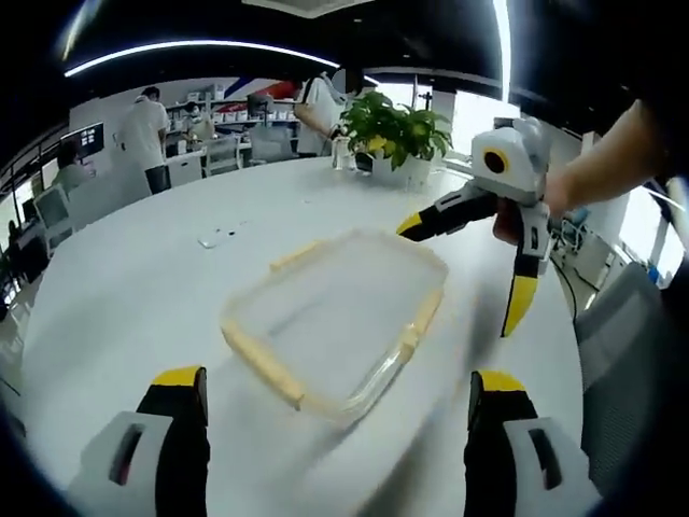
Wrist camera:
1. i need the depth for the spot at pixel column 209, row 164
The depth is 7.9 ft.
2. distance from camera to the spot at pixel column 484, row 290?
Maybe 0.9 ft.
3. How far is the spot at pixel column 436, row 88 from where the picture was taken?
Its depth is about 13.2 ft.
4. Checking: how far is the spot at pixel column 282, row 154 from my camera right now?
Around 7.5 ft.
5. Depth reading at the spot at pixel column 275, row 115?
About 12.8 ft.
